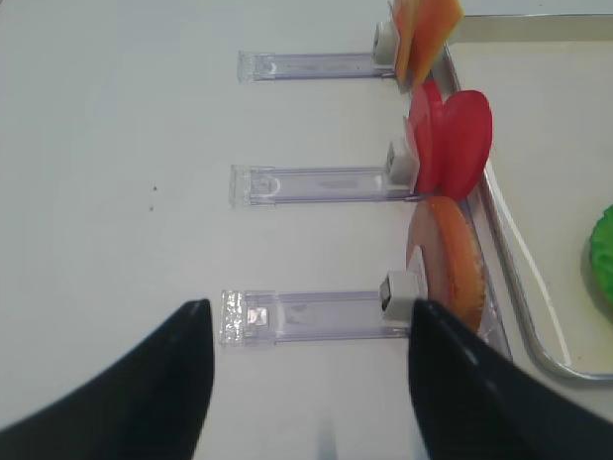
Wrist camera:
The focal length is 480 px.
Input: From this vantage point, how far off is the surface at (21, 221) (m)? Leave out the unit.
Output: 0.376
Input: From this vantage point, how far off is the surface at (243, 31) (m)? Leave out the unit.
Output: 0.511
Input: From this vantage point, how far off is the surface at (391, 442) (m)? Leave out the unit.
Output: 0.291
